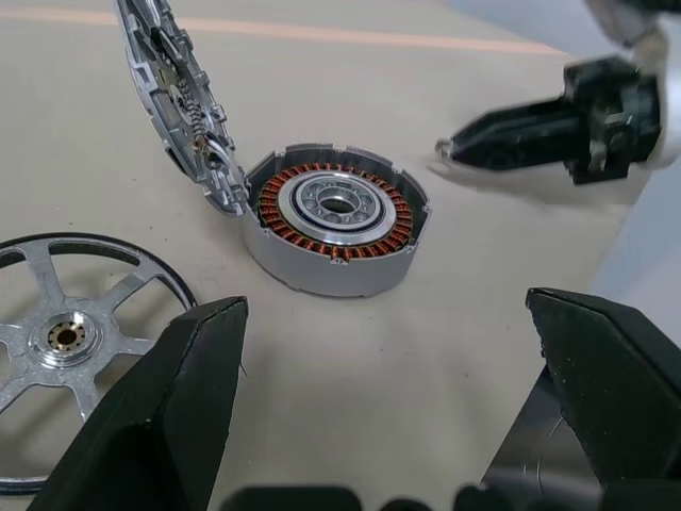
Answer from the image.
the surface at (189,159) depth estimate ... 11.9 cm
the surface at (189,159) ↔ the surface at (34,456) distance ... 9.2 cm
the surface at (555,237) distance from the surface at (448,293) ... 9.3 cm
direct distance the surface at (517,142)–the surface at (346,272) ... 13.4 cm
